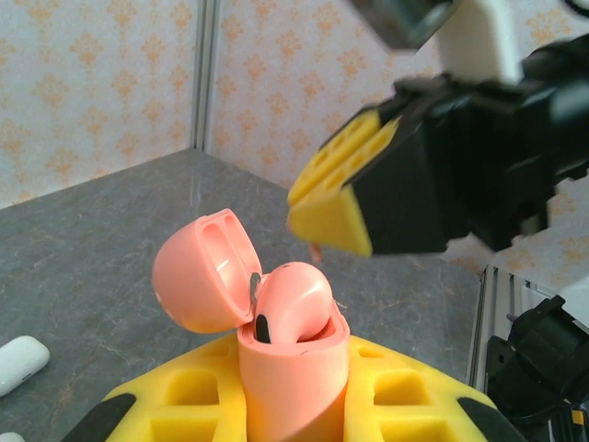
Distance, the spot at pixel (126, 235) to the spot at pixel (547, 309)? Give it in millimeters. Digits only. 565
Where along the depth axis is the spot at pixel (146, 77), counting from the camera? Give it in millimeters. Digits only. 733
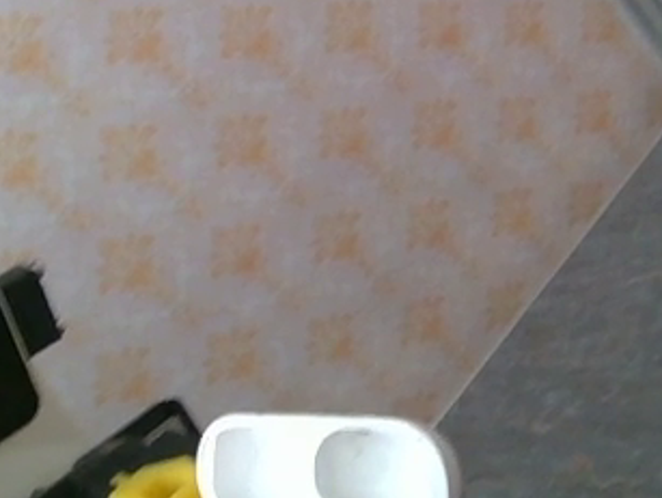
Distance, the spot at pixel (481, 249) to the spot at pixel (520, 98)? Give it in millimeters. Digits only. 157
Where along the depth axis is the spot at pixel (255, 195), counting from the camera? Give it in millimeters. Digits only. 750
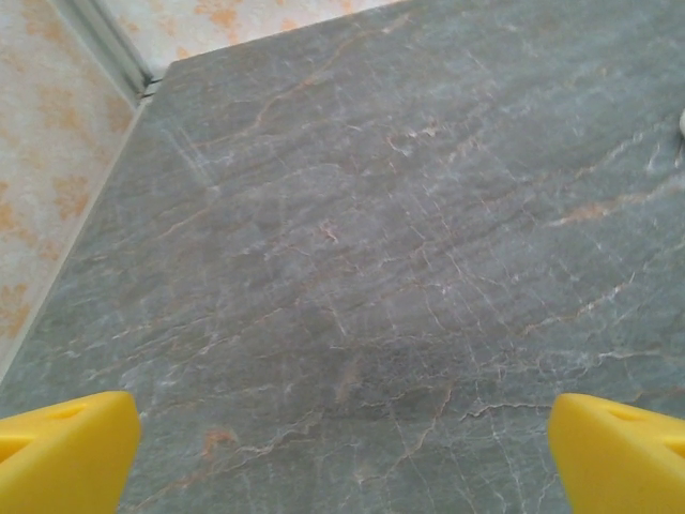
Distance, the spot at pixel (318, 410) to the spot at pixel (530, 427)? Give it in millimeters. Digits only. 100
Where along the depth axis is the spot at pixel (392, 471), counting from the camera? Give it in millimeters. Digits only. 189
